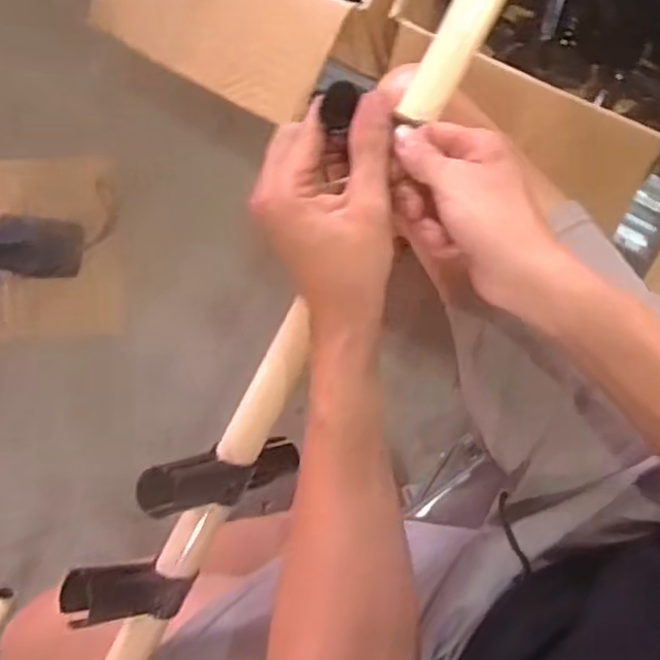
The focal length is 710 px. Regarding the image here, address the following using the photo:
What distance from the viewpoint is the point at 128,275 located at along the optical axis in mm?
1110

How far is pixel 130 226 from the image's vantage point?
108.6cm

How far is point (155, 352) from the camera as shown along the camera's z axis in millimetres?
1130

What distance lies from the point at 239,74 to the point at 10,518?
79.6 cm

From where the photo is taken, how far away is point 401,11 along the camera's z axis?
2.147 ft

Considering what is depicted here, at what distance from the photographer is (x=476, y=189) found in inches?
14.90

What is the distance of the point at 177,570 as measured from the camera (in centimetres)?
53.4

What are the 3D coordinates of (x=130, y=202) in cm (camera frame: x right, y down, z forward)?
(-26.3, -18.2, 107.4)

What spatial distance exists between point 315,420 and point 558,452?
169mm

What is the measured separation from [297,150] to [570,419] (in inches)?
9.51

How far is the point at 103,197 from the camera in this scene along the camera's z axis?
44.89 inches

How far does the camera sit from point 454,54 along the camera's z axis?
1.443 feet

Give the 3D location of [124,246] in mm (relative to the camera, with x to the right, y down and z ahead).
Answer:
(-276, -122, 1101)

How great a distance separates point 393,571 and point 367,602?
0.072ft

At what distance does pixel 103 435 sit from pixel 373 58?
721 mm

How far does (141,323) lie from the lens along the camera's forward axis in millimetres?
1123

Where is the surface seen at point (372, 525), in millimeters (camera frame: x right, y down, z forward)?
(29, 110, 414)
